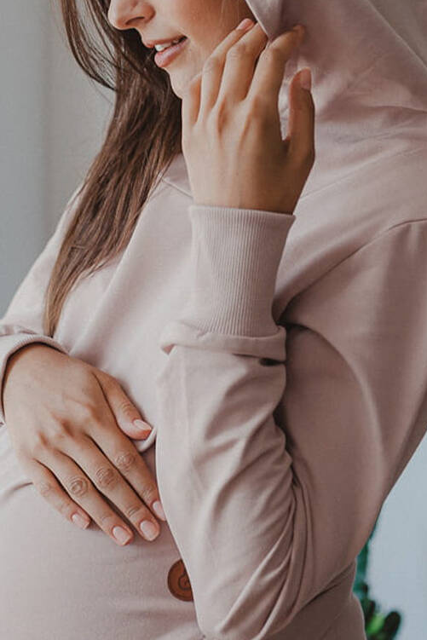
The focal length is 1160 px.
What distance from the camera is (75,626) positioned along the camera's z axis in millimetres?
855

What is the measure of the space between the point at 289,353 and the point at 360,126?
0.64 feet

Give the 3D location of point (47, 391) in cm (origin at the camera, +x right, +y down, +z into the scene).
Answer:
(-13, 6, 92)

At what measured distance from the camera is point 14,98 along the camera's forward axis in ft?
6.60

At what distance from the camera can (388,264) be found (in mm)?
761

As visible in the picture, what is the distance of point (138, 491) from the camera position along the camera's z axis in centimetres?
85

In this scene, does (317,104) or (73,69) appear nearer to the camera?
(317,104)

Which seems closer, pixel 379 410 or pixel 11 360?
pixel 379 410

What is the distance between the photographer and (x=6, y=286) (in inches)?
79.7

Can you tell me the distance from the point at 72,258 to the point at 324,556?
41 cm

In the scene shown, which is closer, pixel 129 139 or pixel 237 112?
pixel 237 112

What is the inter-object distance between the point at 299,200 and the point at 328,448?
0.67 ft

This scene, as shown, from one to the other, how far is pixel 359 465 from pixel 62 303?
372 mm

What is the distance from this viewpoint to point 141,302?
3.08 feet

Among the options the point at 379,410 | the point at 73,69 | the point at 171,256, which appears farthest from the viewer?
the point at 73,69

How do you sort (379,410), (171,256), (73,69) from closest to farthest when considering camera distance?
(379,410) < (171,256) < (73,69)

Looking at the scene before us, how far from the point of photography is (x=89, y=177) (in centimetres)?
107

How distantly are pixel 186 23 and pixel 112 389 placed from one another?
0.28 metres

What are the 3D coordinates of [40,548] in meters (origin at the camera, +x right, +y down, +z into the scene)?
(-0.13, 0.17, 0.88)

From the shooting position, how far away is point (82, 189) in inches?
42.3

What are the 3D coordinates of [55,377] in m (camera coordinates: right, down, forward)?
(-0.13, 0.05, 0.92)

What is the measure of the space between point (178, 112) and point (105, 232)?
134 millimetres

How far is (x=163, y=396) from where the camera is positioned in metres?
0.76
